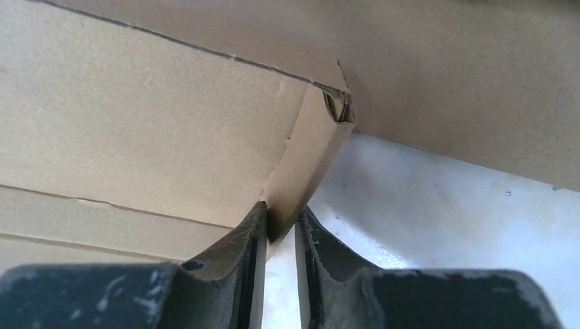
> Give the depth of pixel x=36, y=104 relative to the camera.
~13.9 cm.
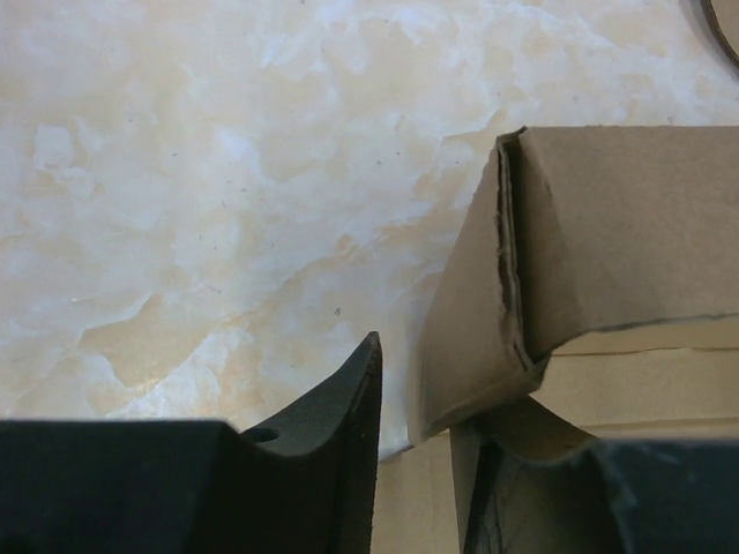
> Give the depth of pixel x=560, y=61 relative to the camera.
~19.8 cm.
